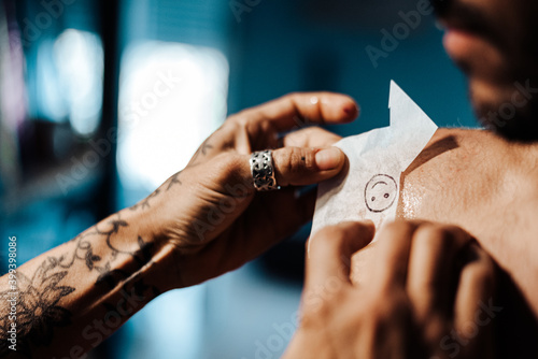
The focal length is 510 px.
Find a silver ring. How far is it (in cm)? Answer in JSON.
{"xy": [263, 171], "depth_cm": 28.8}
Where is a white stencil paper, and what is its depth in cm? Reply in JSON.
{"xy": [374, 167], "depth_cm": 26.3}
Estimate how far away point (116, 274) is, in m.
0.31
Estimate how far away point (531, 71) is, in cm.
24.4
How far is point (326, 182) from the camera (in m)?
0.28
